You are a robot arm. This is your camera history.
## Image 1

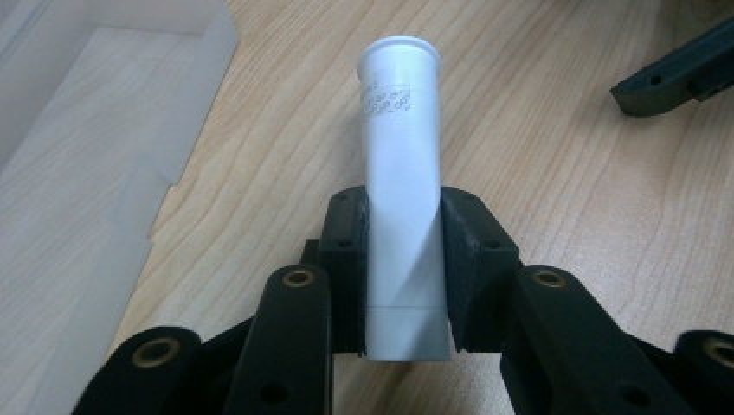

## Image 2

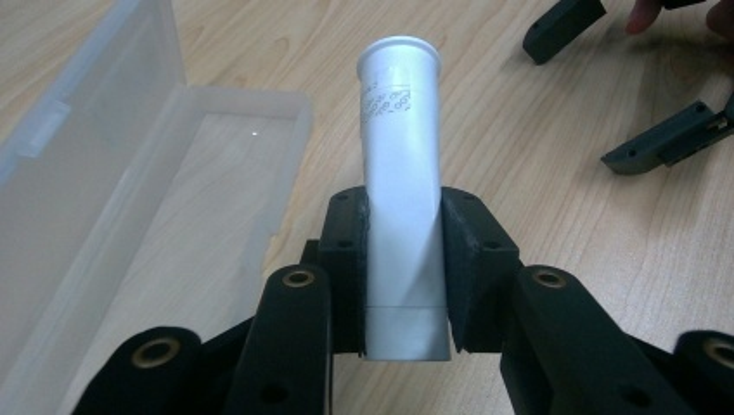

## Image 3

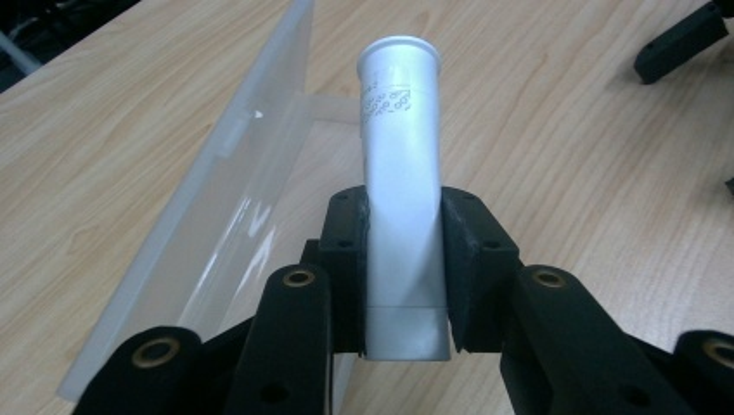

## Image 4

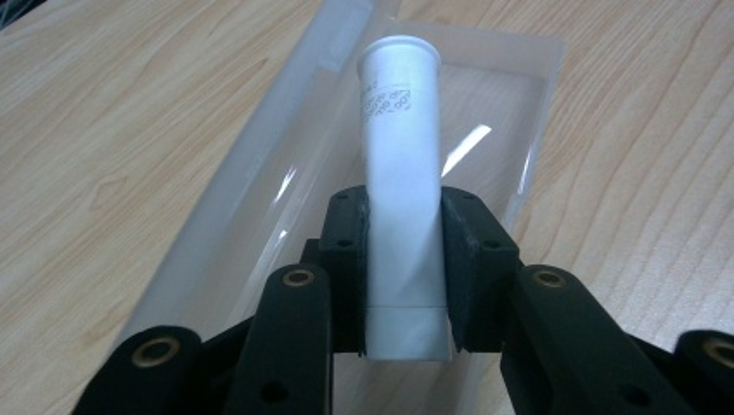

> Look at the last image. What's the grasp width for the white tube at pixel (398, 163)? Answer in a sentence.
It measures about 1.8 cm.
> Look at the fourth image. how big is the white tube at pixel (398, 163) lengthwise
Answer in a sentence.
My estimate is 8.7 cm.
